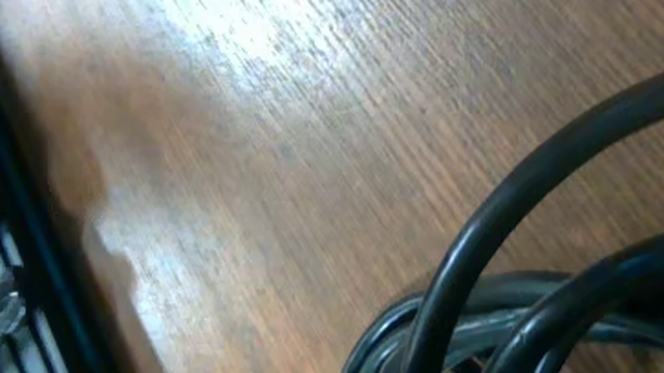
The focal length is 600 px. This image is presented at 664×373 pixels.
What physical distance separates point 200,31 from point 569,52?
12.9 centimetres

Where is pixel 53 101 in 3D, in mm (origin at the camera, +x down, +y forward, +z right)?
(-37, 272, -120)

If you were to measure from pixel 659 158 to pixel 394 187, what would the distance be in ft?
0.219

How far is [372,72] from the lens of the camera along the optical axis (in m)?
0.165

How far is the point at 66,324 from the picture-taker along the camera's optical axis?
243 millimetres

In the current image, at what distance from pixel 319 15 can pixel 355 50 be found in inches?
0.71

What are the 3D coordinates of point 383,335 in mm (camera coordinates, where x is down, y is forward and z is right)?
(36, 142, 13)

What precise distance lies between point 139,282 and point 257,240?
0.217 feet

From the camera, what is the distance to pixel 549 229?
0.436 ft

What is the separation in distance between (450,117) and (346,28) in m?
0.043

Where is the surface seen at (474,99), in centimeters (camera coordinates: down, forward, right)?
(-2.1, 14.5, 3.5)

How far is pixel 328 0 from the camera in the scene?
0.573ft

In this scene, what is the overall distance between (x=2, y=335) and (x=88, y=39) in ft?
0.413

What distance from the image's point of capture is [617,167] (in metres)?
0.123

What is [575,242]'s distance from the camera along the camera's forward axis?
0.424 ft

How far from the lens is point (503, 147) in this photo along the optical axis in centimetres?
14.0

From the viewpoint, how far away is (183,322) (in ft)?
0.711

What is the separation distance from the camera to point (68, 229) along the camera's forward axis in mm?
266

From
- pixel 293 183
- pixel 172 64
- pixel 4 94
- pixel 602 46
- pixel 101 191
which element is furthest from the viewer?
pixel 4 94

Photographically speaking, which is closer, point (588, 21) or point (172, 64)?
point (588, 21)

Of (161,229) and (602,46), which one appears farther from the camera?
(161,229)

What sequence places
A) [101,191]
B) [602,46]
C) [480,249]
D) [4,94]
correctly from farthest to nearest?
[4,94] → [101,191] → [602,46] → [480,249]

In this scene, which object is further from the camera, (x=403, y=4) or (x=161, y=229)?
(x=161, y=229)
